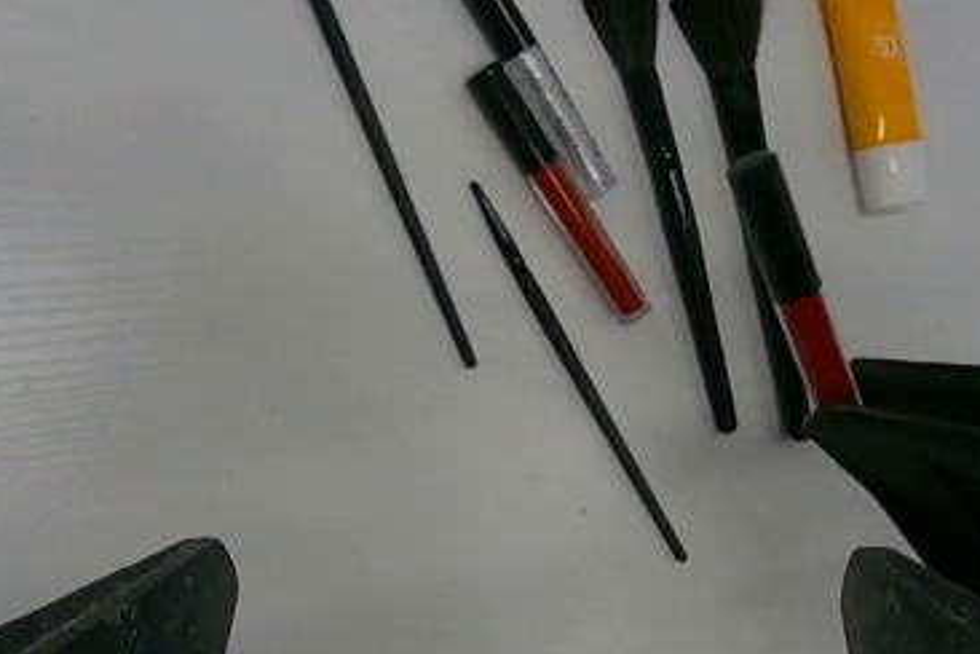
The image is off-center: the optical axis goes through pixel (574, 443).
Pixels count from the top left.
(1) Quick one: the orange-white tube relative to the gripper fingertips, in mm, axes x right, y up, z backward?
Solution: (131, 185, -296)
